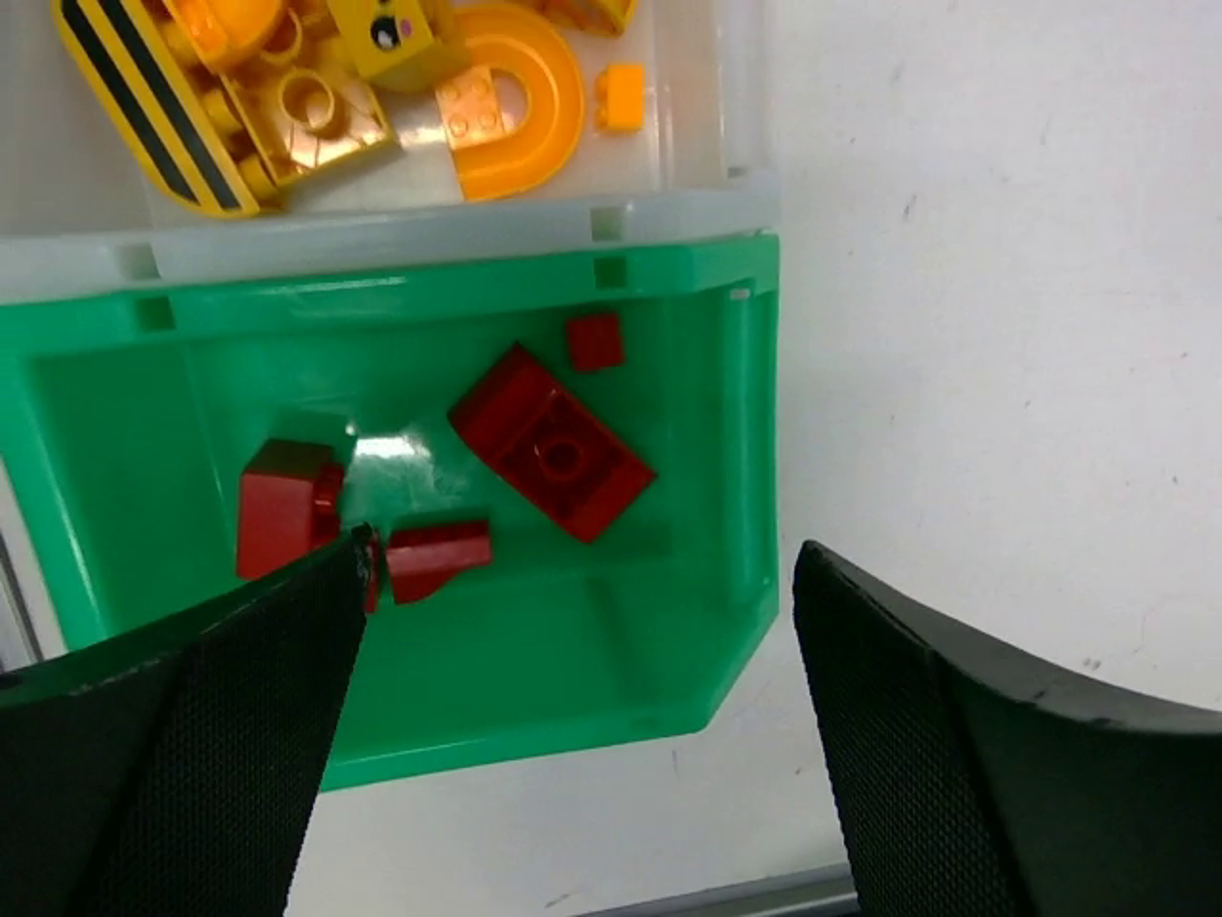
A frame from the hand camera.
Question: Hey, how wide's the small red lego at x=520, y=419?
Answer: 31 mm

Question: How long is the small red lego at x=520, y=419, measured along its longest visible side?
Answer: 57 mm

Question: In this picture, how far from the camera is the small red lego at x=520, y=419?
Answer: 219 mm

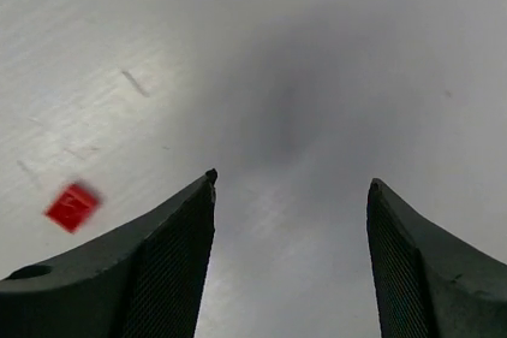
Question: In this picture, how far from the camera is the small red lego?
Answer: 221 mm

